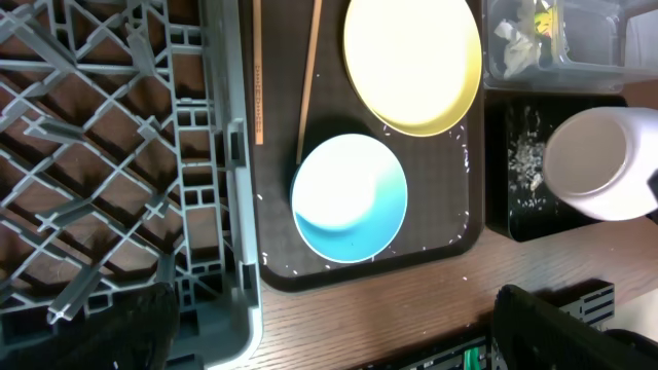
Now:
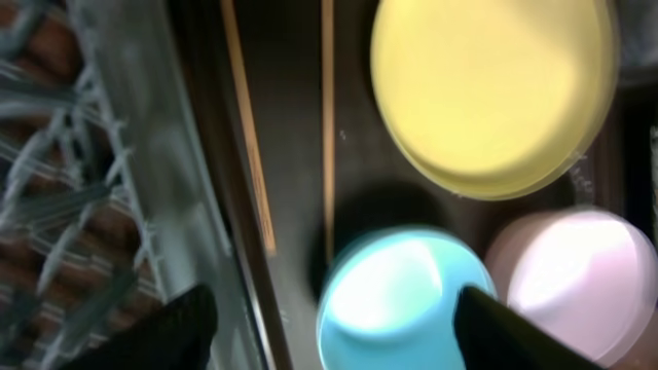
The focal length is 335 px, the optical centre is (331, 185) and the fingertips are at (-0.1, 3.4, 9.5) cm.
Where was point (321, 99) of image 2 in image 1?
[307, 49]
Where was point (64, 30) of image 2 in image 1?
out of view
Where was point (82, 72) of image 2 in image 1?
out of view
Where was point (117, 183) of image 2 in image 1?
[162, 66]
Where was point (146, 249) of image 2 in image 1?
[173, 118]
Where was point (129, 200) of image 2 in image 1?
[168, 80]
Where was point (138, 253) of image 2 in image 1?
[166, 120]
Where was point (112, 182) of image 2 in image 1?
[159, 63]
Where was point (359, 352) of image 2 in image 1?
[321, 238]
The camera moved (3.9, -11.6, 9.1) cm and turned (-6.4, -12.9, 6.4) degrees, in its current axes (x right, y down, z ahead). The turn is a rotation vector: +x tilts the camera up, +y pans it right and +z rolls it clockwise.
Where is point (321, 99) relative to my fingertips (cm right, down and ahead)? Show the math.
In image 1: (307, 49)
Lens distortion: small
Without the rotation = (307, 49) rotated by (6.4, 12.9, -6.4) degrees = (365, 2)
Parallax in y = 2 - 99 = -97 px
Pixels from centre = 2 - 185 = -183 px
Depth = (focal length * move down - pixels from centre * move ahead) / parallax = (335 * (-11.6) - (-183) * 9.1) / (-97) = (-3886 - (-1665.3)) / (-97) = -2220.7 / (-97) = 22.9 cm
Right of the camera = (x - centre x) * depth / focal length = (321 - 331) * 22.9 / 335 = -0.7 cm
Down from the camera = (y - centre y) * depth / focal length = (99 - 185) * 22.9 / 335 = -5.9 cm
From the fingertips = (right, down, depth) - fingertips = (-0.7, -5.9, 22.9) - (-0.1, 3.4, 9.5) = (-0.6, -9.3, 13.4) cm
Would closing now pinch that exact spot? no
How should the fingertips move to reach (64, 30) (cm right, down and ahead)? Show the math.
In image 1: out of view, so can't triangulate
Estimated depth ≈ 18.3 cm
Right of the camera ≈ -14.8 cm
Down from the camera ≈ -8.6 cm
From the fingertips = (right, down, depth) - fingertips = (-14.8, -8.6, 18.3) - (-0.1, 3.4, 9.5) = (-14.7, -12.0, 8.8) cm
Would closing now pinch that exact spot? no
